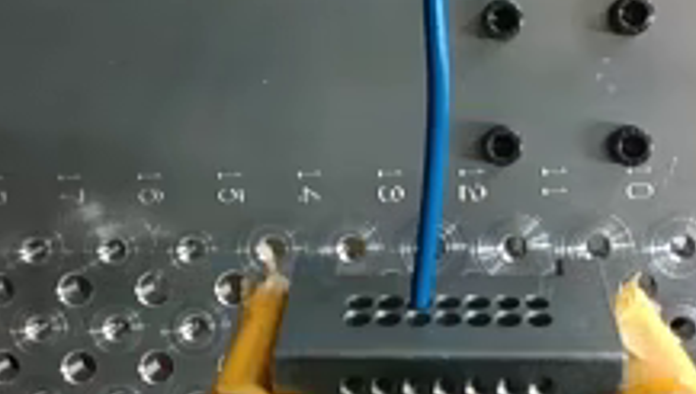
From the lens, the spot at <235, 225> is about 243 millimetres away.
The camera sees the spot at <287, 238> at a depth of 241 millimetres.
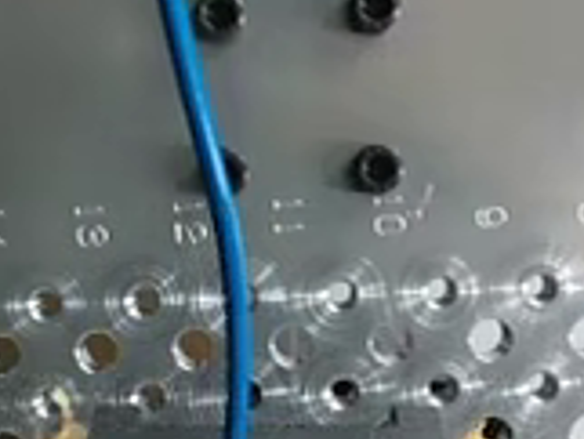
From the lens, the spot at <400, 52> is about 218 millimetres away.
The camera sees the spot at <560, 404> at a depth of 221 millimetres.
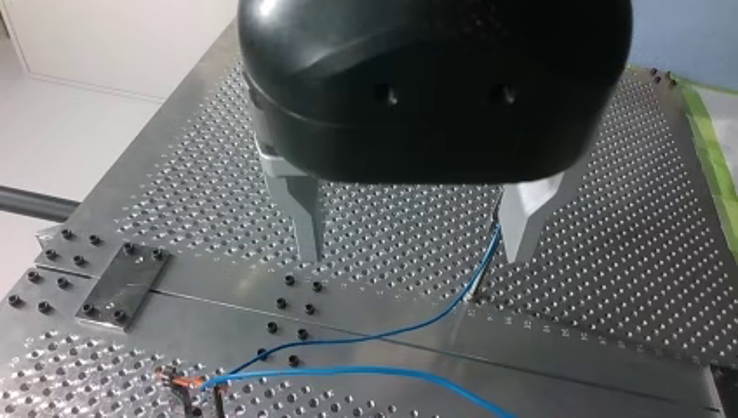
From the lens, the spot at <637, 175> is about 774 millimetres away.
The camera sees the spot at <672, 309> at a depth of 603 millimetres.
